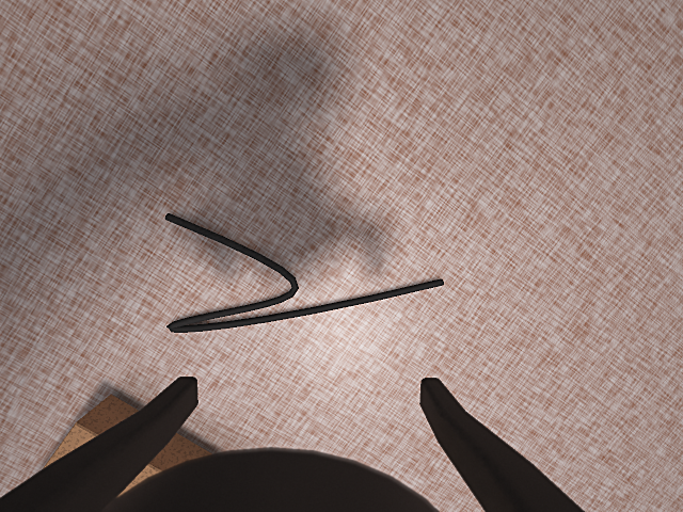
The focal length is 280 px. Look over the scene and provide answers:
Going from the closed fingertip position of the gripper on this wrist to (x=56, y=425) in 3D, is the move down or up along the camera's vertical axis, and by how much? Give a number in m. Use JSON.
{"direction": "down", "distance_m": 0.065}

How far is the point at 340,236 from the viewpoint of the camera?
0.659 feet

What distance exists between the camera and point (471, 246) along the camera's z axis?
20.8 cm

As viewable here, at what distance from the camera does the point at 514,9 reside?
0.627 feet

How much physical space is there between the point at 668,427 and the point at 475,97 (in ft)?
1.049

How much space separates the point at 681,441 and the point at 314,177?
0.381 metres

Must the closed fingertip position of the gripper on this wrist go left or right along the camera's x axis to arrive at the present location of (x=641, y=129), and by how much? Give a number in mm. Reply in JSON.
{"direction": "right", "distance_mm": 235}

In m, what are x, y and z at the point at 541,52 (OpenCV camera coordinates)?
(0.140, -0.142, 0.196)

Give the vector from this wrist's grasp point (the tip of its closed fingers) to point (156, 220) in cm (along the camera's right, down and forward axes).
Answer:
(-11.3, -8.2, 7.4)

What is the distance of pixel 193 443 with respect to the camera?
21.0 centimetres

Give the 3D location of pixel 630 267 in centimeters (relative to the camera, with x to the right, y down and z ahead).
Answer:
(22.6, 0.9, 21.9)

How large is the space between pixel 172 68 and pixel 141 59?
1.9cm

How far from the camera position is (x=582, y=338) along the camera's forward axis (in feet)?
0.733

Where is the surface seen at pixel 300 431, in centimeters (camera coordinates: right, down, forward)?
(-3.2, 13.6, 21.6)

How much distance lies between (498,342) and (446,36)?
0.738ft

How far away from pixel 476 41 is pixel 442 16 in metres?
0.028

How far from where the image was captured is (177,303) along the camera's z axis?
199 mm

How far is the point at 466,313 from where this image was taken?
21.4 cm

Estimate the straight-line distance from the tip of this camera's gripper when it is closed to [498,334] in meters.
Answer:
0.169

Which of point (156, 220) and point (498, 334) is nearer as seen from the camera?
point (156, 220)

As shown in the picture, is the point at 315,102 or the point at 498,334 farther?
the point at 498,334

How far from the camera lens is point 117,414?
19.3 cm

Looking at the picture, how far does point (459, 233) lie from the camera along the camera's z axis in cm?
20.7

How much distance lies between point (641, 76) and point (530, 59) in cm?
8.5
